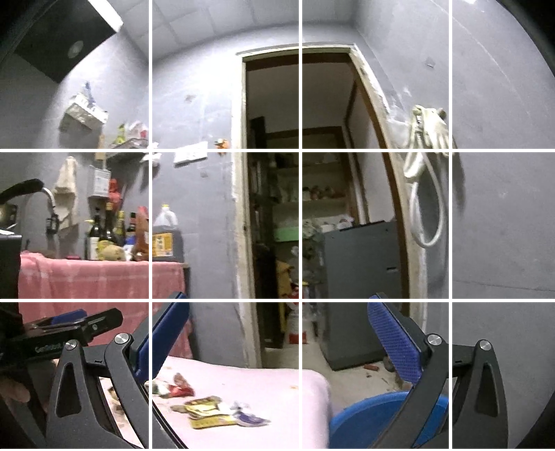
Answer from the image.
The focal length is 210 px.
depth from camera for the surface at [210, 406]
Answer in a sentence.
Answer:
The camera's distance to the surface at [210, 406] comes out to 0.22 m.
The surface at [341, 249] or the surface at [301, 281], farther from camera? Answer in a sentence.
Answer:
Of the surface at [341, 249] and the surface at [301, 281], the one farther from the camera is the surface at [301, 281].
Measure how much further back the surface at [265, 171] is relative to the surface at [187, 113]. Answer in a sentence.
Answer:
Along the optical axis, the surface at [265, 171] is offset behind the surface at [187, 113] by 0.81 m.
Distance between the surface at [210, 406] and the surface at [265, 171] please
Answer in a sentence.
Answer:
The surface at [265, 171] lies at a distance from the surface at [210, 406] of about 1.71 m.
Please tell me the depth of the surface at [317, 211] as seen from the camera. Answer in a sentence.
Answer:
The camera's distance to the surface at [317, 211] comes out to 2.11 m.
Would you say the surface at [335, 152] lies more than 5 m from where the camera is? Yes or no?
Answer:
no
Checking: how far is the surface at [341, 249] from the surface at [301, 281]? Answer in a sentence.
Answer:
The surface at [341, 249] and the surface at [301, 281] sit about 0.75 m from each other.
